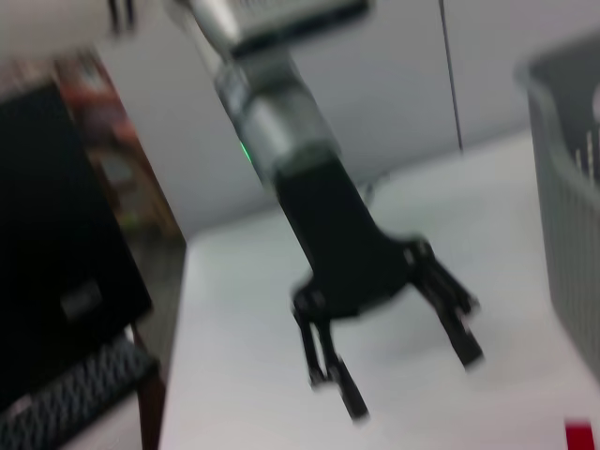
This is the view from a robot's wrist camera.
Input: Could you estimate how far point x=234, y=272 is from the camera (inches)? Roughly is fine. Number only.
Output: 25
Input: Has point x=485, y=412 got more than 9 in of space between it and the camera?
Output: yes
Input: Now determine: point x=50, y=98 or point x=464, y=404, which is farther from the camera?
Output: point x=50, y=98
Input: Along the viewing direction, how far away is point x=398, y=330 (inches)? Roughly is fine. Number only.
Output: 19
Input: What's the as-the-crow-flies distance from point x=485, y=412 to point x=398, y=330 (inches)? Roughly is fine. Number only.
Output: 4
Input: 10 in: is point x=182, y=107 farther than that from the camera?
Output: yes
